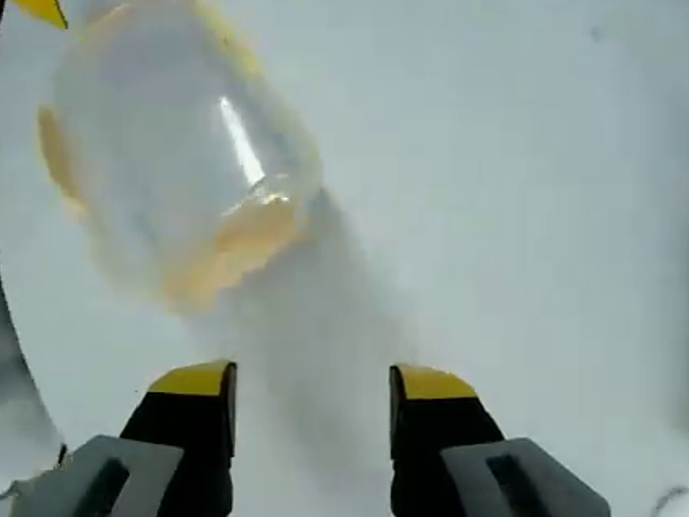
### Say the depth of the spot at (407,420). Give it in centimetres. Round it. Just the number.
8

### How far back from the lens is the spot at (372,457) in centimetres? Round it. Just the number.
19

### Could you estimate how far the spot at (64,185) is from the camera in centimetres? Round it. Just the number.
20

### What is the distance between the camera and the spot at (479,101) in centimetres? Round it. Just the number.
21

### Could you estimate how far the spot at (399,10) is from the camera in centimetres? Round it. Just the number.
22

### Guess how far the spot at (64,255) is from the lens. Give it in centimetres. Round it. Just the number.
20

